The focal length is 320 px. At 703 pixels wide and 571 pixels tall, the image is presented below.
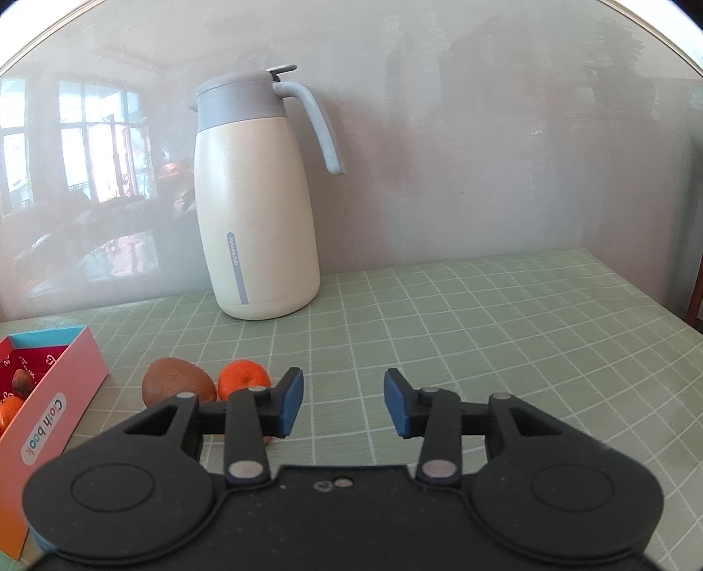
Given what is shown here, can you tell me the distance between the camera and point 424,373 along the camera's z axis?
0.819 feet

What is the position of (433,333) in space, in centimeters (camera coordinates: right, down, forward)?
(8.3, 3.2, 29.7)

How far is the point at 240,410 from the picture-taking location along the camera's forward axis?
7.9 cm

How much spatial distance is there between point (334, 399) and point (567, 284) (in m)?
0.332

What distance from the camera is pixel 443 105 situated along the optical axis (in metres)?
0.379

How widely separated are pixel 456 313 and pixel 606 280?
265 millimetres

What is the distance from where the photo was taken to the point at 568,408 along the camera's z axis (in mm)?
188

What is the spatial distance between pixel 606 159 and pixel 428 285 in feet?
1.459

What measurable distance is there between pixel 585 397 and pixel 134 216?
1.904 ft

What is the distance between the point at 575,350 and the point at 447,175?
291 millimetres

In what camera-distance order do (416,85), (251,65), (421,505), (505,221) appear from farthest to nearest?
(505,221) > (416,85) > (251,65) > (421,505)

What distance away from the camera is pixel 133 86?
32.5 centimetres

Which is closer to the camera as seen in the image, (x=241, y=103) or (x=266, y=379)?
(x=266, y=379)

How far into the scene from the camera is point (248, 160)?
0.928 feet

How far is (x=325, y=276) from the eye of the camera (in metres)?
0.436

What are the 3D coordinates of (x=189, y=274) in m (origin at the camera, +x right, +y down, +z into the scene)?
(-0.234, -0.036, 0.456)

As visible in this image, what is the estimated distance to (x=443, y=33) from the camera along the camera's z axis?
1.080 ft

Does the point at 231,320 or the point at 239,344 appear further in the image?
the point at 231,320

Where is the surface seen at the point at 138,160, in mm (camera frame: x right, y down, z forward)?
(-299, -200, 376)

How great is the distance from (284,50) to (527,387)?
18.27 inches

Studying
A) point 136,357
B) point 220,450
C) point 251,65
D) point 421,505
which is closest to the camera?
point 421,505

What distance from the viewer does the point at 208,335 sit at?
1.076ft

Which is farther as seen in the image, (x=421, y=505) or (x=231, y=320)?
(x=231, y=320)
